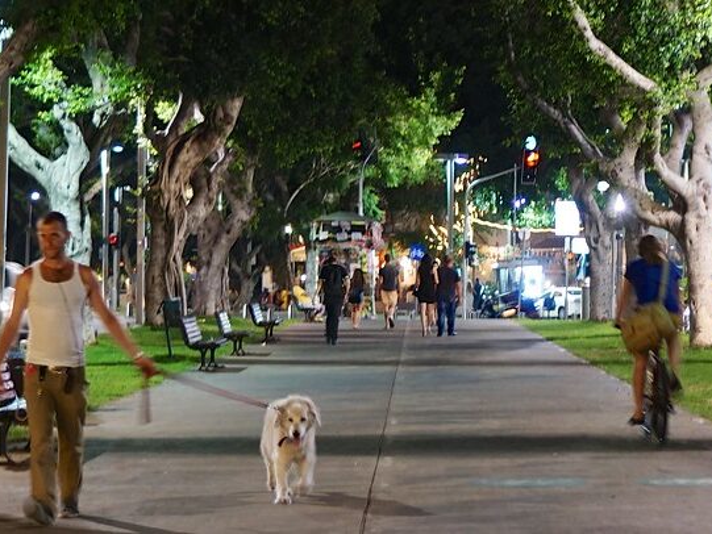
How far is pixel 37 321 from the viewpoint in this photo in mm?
8875

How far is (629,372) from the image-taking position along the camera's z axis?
21.2 metres

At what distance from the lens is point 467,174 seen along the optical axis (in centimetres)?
5778

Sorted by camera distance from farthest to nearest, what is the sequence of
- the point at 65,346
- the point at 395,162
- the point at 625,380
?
1. the point at 395,162
2. the point at 625,380
3. the point at 65,346

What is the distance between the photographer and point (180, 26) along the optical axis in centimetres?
2781

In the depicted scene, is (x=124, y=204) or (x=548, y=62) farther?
(x=124, y=204)

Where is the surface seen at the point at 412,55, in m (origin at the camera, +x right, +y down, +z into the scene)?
(1.31, -4.89, 35.05)

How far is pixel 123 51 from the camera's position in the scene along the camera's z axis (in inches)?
1072

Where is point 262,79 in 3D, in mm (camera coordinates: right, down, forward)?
(-1742, -3496, 28234)

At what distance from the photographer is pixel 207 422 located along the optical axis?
1490 cm

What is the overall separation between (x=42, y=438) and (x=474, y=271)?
66.0 metres

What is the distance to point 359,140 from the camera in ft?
157

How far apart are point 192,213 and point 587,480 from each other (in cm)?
2747

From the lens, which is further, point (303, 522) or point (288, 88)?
point (288, 88)

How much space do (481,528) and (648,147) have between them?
66.5 feet

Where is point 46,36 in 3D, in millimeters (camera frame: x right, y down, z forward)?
(-3470, -2592, 17014)

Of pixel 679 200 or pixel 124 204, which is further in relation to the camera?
pixel 124 204

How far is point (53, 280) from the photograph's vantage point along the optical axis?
887 cm

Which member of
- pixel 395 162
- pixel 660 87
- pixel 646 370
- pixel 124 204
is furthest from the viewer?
pixel 124 204

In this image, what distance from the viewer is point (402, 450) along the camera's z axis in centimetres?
1272

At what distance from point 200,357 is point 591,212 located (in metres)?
21.4

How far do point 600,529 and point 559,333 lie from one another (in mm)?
25800

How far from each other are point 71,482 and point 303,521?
1.43 metres
